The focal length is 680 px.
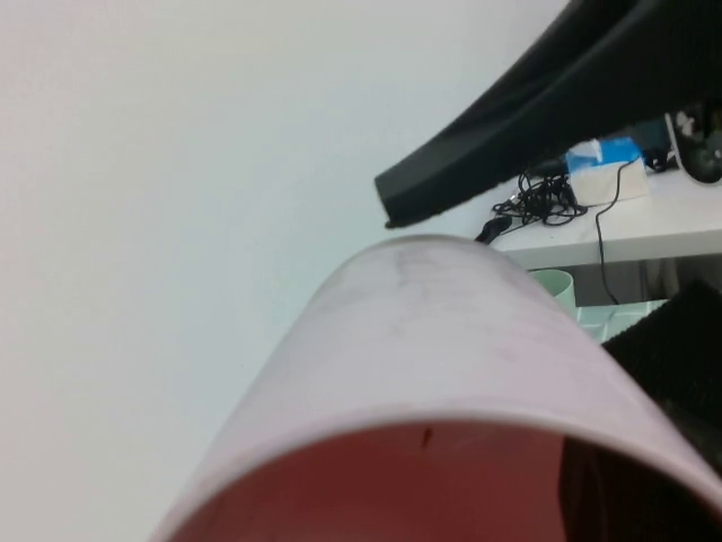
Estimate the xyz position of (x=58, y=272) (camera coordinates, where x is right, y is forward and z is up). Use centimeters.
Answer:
(-17.8, 40.4, 0.4)

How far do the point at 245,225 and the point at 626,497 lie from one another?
18.16 inches

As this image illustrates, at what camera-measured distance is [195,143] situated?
0.481 m

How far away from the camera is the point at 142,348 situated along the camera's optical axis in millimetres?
452

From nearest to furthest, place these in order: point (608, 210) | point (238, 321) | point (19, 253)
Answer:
point (19, 253), point (238, 321), point (608, 210)

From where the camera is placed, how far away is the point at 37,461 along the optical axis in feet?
1.300

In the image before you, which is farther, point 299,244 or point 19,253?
point 299,244

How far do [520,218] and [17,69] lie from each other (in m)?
0.704

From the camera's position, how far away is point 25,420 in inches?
15.34

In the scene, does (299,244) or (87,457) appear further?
(299,244)

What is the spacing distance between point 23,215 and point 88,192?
4.3cm

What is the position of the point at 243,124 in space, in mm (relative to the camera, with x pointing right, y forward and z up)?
(-90, 518, 117)

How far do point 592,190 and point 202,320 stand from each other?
0.634 metres

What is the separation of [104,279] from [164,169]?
0.085m

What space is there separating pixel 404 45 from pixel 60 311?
0.463 meters

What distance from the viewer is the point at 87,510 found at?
1.393 feet

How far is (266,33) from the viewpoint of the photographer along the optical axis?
0.541m

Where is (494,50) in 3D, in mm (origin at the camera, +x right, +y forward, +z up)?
(175, 921, 306)

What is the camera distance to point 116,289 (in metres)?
0.435

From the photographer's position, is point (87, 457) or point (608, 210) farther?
point (608, 210)

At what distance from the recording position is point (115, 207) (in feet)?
1.417

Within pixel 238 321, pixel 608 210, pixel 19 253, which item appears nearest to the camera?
pixel 19 253

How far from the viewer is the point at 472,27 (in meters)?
0.876
